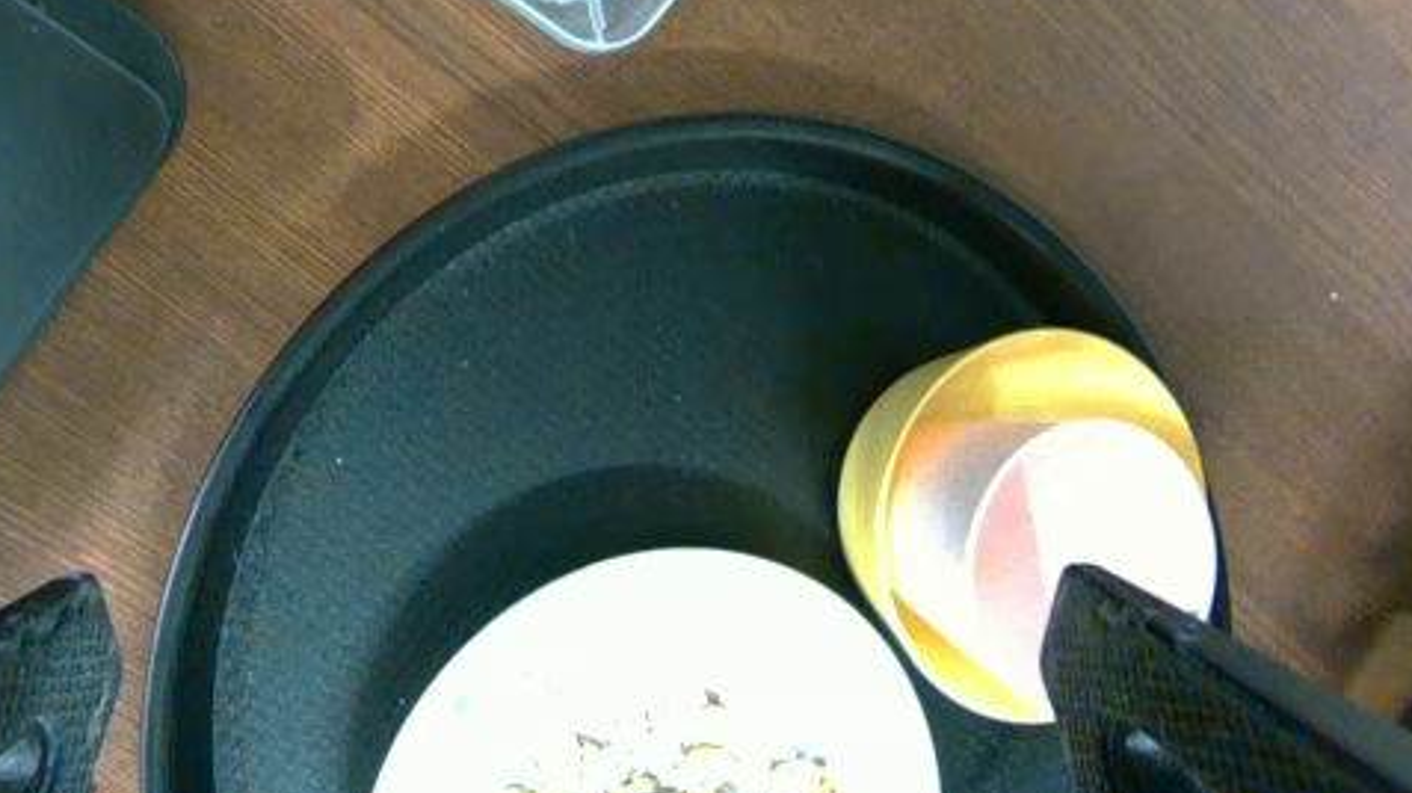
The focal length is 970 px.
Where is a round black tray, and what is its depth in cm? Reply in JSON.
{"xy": [569, 395], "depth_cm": 30.6}
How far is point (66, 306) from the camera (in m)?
0.271
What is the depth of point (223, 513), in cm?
26.8
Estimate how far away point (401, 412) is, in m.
0.292
